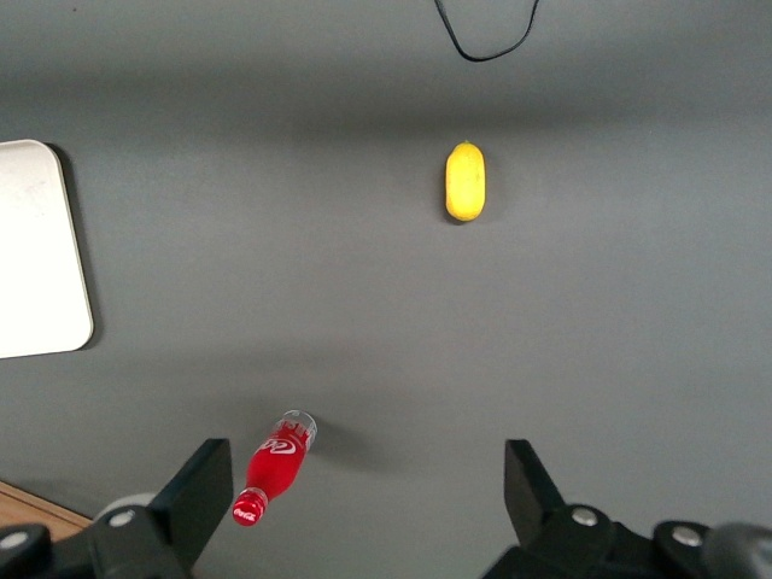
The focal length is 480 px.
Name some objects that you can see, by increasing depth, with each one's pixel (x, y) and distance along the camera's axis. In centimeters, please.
red soda bottle: [275, 465]; 48.8 cm
yellow oval object: [466, 164]; 50.8 cm

